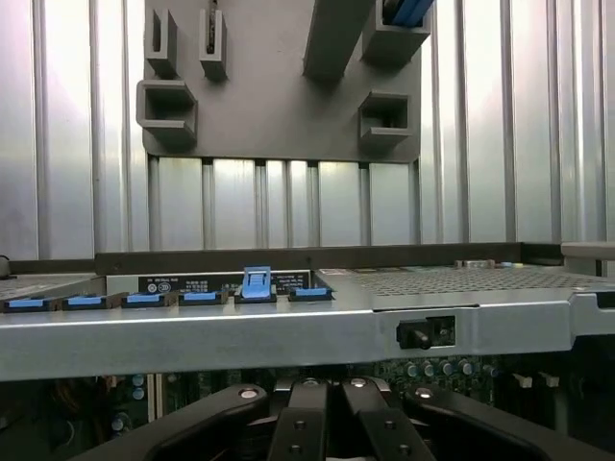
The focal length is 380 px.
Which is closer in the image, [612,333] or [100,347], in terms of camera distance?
[100,347]

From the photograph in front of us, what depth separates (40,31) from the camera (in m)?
0.280

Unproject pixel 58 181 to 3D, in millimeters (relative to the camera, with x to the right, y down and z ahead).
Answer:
(-184, -40, 278)

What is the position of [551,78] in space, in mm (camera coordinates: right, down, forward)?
(202, -130, 309)

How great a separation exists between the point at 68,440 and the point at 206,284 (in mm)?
119

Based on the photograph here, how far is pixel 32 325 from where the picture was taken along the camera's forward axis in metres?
0.114

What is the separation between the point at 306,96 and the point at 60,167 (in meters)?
0.192

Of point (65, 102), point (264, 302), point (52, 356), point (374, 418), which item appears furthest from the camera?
point (65, 102)

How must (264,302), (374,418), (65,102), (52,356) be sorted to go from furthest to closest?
(65,102) > (264,302) > (52,356) > (374,418)

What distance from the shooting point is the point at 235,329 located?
11.8 centimetres

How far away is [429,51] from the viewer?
30.2cm

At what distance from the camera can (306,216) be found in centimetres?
29.2

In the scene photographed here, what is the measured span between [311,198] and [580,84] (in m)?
0.244

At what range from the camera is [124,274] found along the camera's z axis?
0.262m

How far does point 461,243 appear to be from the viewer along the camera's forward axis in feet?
0.927

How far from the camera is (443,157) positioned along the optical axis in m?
0.301

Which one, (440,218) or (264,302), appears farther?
(440,218)

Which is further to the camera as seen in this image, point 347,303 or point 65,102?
point 65,102

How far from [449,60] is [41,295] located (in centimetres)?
32.4

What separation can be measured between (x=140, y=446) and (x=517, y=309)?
11.7 cm

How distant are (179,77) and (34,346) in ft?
0.742

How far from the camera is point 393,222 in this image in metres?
0.297

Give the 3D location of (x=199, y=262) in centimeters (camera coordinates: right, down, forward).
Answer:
(-7.5, 1.9, 26.6)
